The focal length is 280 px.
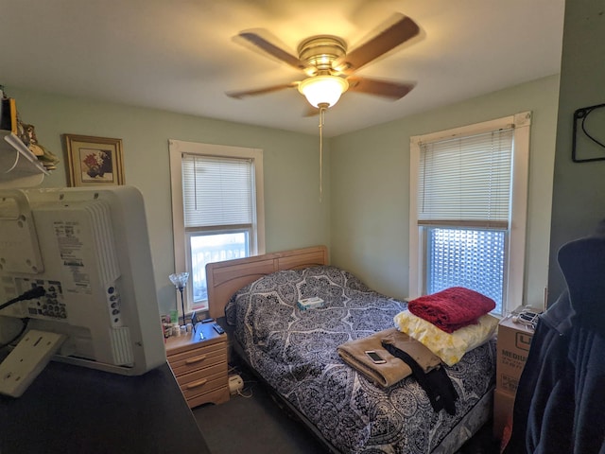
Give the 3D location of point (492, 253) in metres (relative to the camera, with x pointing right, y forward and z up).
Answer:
(1.51, 2.23, -0.21)

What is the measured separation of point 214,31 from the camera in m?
1.34

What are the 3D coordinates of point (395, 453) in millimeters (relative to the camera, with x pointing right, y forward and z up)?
(422, 1268, -1026)

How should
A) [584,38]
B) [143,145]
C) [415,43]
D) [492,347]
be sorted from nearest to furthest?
[584,38] < [415,43] < [492,347] < [143,145]

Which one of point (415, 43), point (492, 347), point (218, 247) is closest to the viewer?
point (415, 43)

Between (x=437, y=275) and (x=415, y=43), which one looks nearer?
(x=415, y=43)

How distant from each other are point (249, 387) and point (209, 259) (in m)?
1.21

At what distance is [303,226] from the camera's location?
11.1 feet

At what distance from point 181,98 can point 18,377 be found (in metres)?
2.00

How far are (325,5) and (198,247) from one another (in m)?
2.21

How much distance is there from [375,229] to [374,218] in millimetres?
114

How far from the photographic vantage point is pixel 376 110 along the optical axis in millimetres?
2500

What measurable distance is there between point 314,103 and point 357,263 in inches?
84.9

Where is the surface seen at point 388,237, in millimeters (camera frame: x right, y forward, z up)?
(903, 2920, -114)

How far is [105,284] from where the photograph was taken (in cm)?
72

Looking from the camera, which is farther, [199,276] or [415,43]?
[199,276]

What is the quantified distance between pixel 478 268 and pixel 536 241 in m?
0.45

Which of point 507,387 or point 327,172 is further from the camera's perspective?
point 327,172

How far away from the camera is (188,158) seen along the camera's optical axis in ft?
8.55

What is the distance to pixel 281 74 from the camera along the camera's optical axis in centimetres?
179

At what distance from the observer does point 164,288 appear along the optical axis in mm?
2533

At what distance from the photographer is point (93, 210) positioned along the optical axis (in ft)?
2.29

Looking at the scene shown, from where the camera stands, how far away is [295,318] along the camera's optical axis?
2375 millimetres
